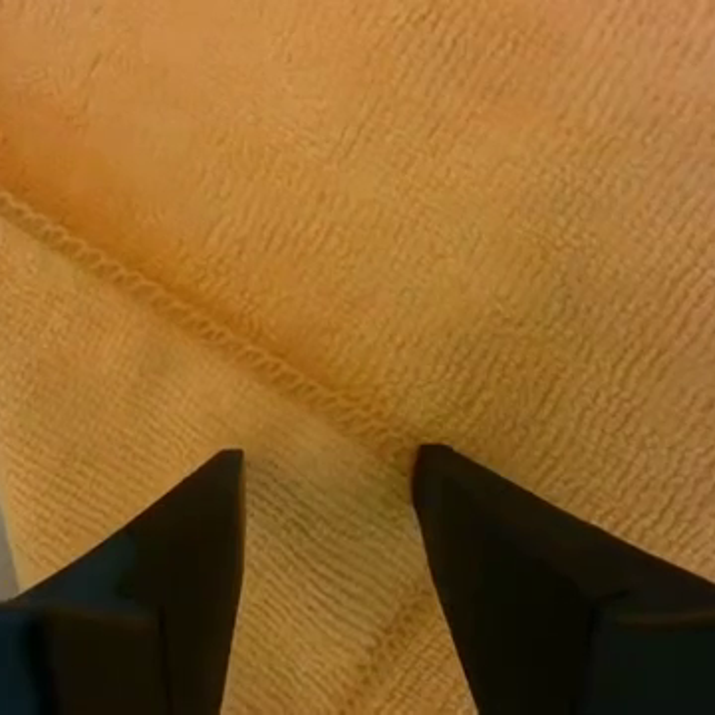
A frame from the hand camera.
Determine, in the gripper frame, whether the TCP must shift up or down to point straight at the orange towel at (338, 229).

up

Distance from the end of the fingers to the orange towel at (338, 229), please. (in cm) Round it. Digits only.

4

